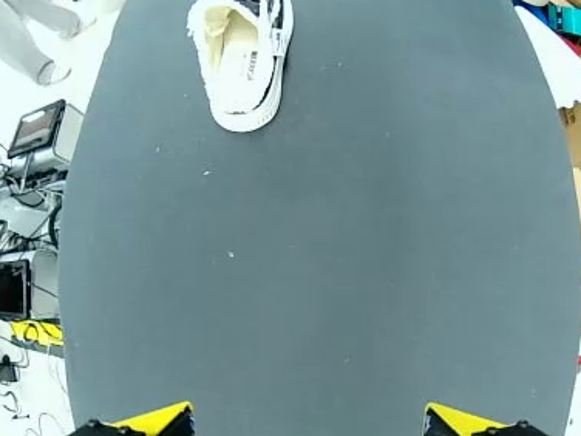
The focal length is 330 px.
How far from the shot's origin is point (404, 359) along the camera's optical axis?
0.295m

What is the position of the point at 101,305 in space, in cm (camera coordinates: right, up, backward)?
(-22.7, -9.2, -32.9)

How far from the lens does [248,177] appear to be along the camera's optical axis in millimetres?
348

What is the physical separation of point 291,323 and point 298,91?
263 mm

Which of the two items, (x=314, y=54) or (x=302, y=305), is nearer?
(x=302, y=305)

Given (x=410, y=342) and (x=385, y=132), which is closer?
(x=410, y=342)

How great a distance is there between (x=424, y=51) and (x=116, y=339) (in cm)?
53.0

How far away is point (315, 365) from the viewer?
0.984 feet

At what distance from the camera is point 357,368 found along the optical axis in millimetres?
297

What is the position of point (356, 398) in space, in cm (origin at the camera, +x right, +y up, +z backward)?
(6.7, -18.2, -29.0)

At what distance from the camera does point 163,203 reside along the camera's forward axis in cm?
34.9

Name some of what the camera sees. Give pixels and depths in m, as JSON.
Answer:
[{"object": "shoe", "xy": [240, 45], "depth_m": 0.368}]

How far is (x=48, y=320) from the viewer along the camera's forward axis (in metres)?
0.955

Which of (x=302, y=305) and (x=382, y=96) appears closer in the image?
(x=302, y=305)

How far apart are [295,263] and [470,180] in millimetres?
222

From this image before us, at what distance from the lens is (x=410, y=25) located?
389 millimetres

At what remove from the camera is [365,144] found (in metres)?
0.347

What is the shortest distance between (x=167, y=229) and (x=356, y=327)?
22.7 cm
